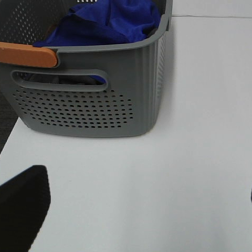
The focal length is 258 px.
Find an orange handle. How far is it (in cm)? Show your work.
Pixel: (15, 52)
Edges: (19, 65), (21, 44)
Size in pixels = sqrt((21 - 19)^2 + (65 - 44)^2) = 21 px
True size ≈ 2.5 cm
Distance from the camera = focal length * true size / size in pixels = 258 * 2.5 / 21 = 30.7 cm
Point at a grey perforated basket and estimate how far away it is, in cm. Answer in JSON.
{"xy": [90, 105], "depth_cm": 36.5}
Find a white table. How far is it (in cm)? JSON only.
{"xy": [236, 94], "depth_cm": 50.1}
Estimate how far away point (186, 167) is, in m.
0.400
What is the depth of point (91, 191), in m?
0.377
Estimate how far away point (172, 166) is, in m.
0.402
